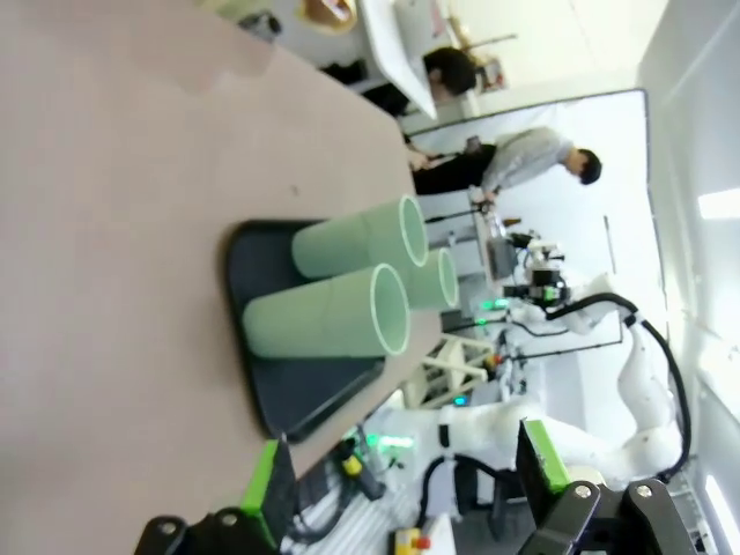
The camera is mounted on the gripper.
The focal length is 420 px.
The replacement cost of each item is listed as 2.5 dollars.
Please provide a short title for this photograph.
Robotics Laboratory Workspace

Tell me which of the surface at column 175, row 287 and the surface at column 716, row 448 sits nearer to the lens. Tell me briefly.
The surface at column 175, row 287 is closest.

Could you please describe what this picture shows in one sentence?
The picture, which appears turned on its side, shows three pale green cups and a black tray on a table, with white robotic arms and people in the background.

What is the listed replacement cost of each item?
The listed replacement cost of each item is 2.5 dollars.

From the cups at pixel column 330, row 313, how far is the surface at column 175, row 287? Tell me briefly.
My estimate is 0.15 m.

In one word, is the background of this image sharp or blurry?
Blurry

